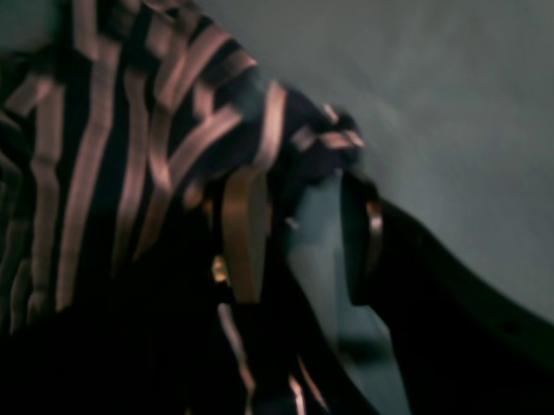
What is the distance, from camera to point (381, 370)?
131 mm

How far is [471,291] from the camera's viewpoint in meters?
0.058

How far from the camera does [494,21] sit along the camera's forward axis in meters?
0.141

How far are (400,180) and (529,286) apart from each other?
0.070 meters

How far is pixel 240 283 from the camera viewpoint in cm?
8.9

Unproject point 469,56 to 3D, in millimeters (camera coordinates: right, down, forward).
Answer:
(92, -72, 144)

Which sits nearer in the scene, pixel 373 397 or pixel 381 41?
pixel 373 397

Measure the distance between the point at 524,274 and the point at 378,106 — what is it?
0.102 meters

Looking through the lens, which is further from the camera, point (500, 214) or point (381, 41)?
point (381, 41)

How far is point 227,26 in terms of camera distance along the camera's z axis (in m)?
0.209

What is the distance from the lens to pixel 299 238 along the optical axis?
0.149 metres

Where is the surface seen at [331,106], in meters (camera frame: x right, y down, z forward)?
(0.030, -0.056, 0.172)

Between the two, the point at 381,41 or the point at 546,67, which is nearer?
the point at 546,67

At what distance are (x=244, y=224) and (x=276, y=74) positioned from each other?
136 mm

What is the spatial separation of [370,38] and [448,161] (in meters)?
0.079

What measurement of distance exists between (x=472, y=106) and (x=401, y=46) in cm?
4.8

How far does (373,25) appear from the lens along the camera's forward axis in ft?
0.550

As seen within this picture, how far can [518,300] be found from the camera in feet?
0.412

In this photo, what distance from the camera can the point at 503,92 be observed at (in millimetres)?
136

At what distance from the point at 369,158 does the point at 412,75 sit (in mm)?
47

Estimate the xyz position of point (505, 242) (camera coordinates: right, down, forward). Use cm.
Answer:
(9.9, 1.5, 12.9)
